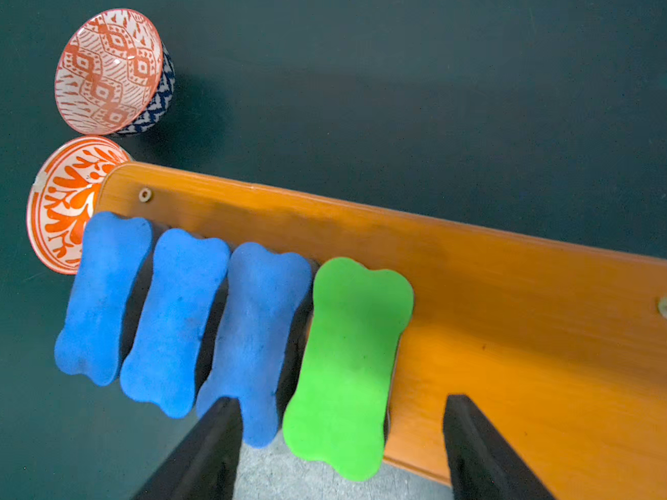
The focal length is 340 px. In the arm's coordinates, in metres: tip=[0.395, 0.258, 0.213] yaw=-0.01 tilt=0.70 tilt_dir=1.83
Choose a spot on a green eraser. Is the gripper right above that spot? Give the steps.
Green eraser: at (347, 367)
Where the gripper would land: (362, 393)
Error right in the picture ~ -0.005 m
Error up in the picture ~ 0.009 m
Picture right, in the arm's axes = (cos(yaw), sin(yaw)) = (cos(-0.01), sin(-0.01)) = (1.000, -0.010)
Picture up, in the arm's axes = (-sin(yaw), cos(yaw)) = (0.010, 1.000)
Move = error right * picture right + error up * picture up = -0.005 * (1.000, -0.010) + 0.009 * (0.010, 1.000) = (-0.005, 0.009) m
New position = tip + move = (0.395, 0.258) + (-0.005, 0.009) = (0.390, 0.267) m
Distance to move = sqrt((-0.005)**2 + 0.009**2) = 0.010 m
Lined up (within 0.02 m)? 0.010 < 0.02, so yes
